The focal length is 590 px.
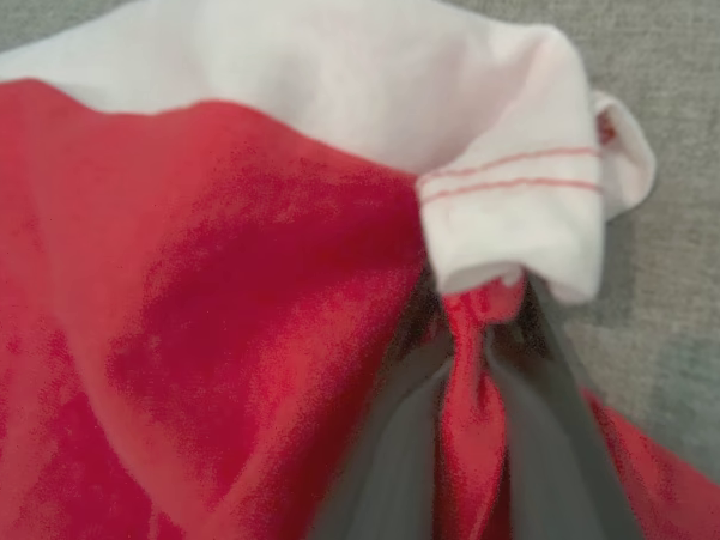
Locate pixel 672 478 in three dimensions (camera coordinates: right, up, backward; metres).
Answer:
(0.040, -0.027, -0.073)

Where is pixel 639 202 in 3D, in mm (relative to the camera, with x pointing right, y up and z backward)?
(43, 10, -85)

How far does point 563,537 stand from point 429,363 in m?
0.03

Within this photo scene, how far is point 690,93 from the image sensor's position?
86mm

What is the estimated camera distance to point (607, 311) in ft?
0.28

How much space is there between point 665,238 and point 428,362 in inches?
1.59

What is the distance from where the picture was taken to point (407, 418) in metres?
0.07

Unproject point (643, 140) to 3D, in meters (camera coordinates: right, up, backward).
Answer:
(0.043, 0.020, -0.084)

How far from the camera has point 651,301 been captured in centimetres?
8.3

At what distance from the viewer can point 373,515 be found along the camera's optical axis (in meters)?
0.06

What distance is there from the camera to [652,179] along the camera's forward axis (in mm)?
86

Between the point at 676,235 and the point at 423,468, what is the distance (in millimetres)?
51

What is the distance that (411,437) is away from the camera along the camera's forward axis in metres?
0.07

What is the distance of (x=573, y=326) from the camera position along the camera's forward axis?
0.09 m

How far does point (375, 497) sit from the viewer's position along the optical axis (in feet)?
0.21

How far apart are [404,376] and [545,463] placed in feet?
0.07
